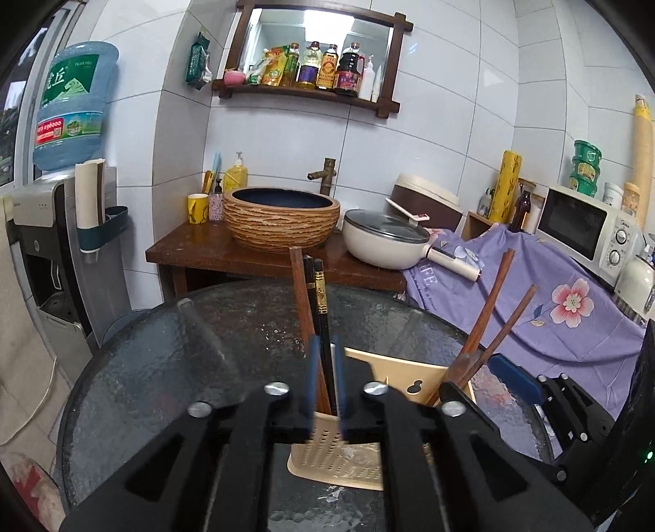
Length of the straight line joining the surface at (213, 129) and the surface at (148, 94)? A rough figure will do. Straight line: 43 cm.
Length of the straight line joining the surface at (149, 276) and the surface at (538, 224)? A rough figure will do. Straight line: 152 cm.
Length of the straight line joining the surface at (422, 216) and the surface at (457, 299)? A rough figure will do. Straight line: 29 cm.
